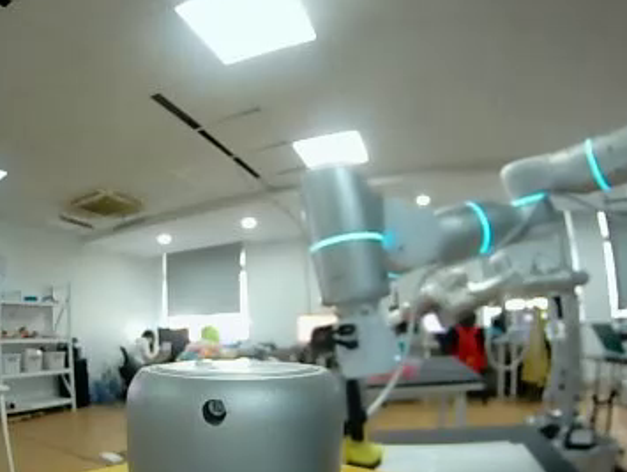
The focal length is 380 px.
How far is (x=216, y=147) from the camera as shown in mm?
3237

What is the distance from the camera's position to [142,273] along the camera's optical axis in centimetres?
576.7

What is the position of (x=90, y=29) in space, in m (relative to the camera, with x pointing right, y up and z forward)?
(-1.148, 1.256, 1.620)

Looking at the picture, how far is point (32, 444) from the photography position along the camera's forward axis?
7.138ft

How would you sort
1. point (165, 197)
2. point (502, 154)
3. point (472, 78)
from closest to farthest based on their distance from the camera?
point (472, 78) → point (502, 154) → point (165, 197)

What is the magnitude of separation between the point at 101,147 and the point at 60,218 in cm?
194.0

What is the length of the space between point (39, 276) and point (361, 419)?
5183 mm

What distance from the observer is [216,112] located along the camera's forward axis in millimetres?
2730

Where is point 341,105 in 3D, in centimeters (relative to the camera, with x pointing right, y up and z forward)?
(25.0, 102.9, 282.2)

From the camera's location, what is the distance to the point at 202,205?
4.483 m

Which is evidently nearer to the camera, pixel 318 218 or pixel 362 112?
pixel 318 218

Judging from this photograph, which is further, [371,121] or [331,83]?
[371,121]

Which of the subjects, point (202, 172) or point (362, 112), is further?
point (202, 172)

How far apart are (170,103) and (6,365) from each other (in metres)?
3.462

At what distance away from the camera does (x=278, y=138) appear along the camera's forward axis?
324.1 cm

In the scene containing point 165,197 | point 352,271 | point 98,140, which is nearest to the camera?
point 352,271

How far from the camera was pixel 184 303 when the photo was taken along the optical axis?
213.55 inches

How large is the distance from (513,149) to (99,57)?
3.663 m

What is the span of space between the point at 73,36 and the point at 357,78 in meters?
1.850

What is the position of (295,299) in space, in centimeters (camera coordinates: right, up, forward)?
(-24.5, -89.4, 522.8)

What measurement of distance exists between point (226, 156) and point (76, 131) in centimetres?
139.6

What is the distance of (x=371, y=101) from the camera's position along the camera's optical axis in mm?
2779

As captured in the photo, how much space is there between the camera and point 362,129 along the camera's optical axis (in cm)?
318.8
